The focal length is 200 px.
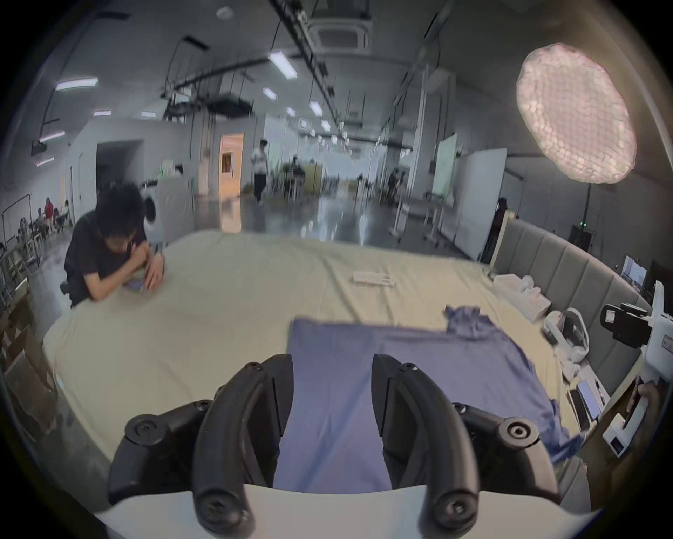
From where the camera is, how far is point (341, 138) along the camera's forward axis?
241.14 inches

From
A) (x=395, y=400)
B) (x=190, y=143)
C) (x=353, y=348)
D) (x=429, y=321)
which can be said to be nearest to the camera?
(x=395, y=400)

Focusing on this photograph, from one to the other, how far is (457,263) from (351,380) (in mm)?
1023

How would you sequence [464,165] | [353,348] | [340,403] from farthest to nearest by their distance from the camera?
[464,165] → [353,348] → [340,403]

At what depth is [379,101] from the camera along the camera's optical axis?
17.956 ft

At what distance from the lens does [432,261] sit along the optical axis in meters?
1.005

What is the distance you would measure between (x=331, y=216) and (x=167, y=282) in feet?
12.706

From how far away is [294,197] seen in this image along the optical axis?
216.84 inches

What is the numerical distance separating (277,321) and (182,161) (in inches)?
313.03

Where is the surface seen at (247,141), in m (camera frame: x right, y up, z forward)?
(-3.127, 4.565, 5.638)

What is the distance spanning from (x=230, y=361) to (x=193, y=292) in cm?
31.5

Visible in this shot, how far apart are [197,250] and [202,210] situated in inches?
176.79

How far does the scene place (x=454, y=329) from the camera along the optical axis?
0.497 meters

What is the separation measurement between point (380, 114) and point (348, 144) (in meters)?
1.753

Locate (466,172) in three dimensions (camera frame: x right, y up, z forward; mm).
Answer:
(2468, 1870, 2969)

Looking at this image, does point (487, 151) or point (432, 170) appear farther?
point (432, 170)

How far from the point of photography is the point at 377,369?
0.096 m

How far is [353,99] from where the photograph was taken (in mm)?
5461

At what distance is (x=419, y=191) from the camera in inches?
206.82

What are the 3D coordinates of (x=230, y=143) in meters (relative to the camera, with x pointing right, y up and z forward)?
(-3.841, 4.577, 5.584)

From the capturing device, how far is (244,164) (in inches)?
234.63

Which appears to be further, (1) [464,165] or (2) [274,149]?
(2) [274,149]

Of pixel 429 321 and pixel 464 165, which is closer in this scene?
pixel 429 321
